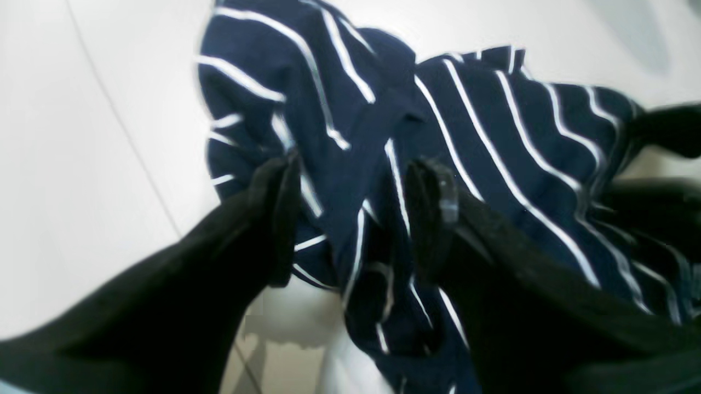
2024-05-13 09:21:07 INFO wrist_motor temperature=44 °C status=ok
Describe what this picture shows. Dark gripper fingers reach toward a bunched navy cloth with white stripes lying on a pale surface.
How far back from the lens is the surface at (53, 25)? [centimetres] Approx. 22.5cm.
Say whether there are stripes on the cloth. Yes, the cloth has stripes.
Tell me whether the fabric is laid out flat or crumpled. The fabric is crumpled and bunched up.
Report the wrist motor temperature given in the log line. The wrist motor temperature is 44 °C.
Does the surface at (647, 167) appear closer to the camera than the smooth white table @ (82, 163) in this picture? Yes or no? No.
